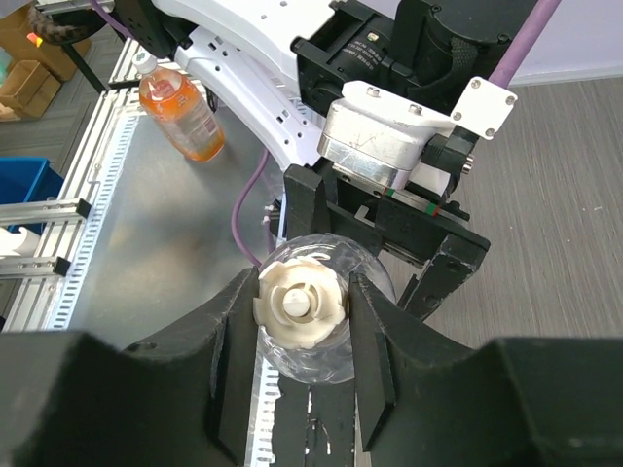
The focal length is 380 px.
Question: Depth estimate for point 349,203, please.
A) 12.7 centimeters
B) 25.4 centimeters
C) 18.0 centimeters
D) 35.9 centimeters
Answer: B) 25.4 centimeters

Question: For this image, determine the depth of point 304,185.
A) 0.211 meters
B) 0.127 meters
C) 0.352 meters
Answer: A) 0.211 meters

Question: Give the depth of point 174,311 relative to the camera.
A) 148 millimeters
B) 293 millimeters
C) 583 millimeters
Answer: C) 583 millimeters

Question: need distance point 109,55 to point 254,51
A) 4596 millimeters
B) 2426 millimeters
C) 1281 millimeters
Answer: B) 2426 millimeters

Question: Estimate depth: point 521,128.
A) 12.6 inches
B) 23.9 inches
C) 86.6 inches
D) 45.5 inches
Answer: B) 23.9 inches

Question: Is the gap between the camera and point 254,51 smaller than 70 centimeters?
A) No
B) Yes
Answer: B) Yes

